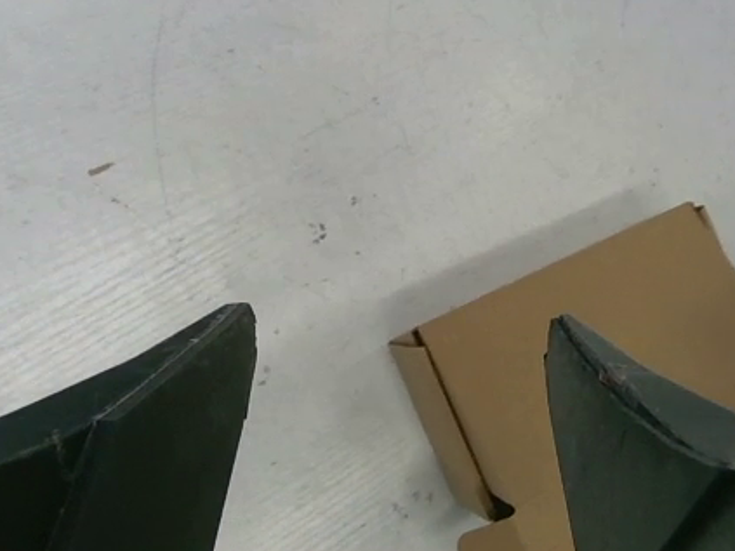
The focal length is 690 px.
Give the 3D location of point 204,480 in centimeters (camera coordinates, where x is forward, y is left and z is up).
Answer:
(12.2, 2.8, -3.5)

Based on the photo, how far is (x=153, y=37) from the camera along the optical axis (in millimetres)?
354

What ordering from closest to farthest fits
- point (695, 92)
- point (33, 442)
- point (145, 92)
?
point (33, 442), point (145, 92), point (695, 92)

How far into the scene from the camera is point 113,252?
342mm

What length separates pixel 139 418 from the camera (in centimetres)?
9.5

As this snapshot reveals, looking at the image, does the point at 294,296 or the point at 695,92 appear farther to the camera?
the point at 695,92

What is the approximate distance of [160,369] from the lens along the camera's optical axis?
108 mm

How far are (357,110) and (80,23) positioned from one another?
0.476 ft

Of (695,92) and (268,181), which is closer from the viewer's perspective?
(268,181)

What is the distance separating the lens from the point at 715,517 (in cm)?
6.1

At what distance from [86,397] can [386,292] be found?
277mm

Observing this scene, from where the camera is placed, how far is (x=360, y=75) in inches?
14.85

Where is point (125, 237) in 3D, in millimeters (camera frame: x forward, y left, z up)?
(344, 118, 19)

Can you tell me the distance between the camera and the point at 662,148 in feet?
1.368

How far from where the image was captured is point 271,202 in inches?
14.19

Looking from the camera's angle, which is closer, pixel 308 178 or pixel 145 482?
pixel 145 482

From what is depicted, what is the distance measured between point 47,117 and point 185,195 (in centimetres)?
7.4

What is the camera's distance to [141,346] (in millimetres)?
341

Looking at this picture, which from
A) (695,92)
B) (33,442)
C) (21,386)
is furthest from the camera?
(695,92)

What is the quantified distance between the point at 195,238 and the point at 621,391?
28.6 cm

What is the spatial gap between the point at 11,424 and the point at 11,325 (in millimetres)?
270

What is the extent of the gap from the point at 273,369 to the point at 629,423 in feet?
0.921

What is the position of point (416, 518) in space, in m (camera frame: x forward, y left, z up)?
(0.363, -0.026, -0.128)
